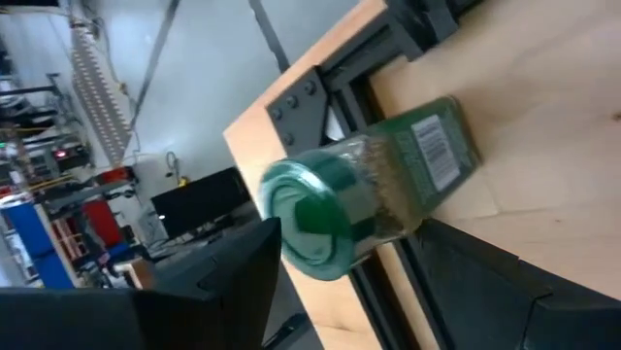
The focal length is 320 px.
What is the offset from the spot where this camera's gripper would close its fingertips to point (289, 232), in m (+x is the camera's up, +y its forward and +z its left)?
(0.000, 0.001, 0.018)

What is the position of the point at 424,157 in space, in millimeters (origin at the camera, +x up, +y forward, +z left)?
(8, 124, -44)

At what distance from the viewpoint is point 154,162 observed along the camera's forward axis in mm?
3274

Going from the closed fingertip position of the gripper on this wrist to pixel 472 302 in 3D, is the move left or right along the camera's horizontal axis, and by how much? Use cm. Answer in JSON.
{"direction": "right", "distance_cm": 2.8}

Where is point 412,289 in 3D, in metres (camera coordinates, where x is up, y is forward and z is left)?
(-0.071, 0.201, -0.064)

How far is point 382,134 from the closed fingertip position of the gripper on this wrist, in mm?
38

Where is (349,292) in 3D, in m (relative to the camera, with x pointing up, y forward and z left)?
(-0.100, 0.277, -0.032)

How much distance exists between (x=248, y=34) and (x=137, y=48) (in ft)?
5.16

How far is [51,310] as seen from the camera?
0.04 metres

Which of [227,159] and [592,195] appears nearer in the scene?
[592,195]

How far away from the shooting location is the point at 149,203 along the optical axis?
176.1cm

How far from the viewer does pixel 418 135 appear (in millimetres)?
125

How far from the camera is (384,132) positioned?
11.6 centimetres

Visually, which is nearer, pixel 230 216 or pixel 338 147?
pixel 338 147

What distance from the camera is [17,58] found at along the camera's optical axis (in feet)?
14.13

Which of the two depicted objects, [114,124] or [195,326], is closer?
[195,326]

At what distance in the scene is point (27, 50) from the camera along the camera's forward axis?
159.43 inches

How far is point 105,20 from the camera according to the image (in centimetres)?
288.0

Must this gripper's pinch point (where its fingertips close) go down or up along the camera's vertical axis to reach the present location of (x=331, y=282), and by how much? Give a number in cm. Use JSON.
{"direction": "down", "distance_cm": 7.8}

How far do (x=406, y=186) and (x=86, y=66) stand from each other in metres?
4.32

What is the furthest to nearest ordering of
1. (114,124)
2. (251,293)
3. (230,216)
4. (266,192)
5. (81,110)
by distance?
1. (81,110)
2. (114,124)
3. (230,216)
4. (266,192)
5. (251,293)

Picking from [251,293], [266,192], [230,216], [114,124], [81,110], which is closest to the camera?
[251,293]

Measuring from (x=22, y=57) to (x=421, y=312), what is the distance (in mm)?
5901

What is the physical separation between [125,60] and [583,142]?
3483mm

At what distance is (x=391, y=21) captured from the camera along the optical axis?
0.14m

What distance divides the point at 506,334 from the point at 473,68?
12.4 cm

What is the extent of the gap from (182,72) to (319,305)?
2.24 metres
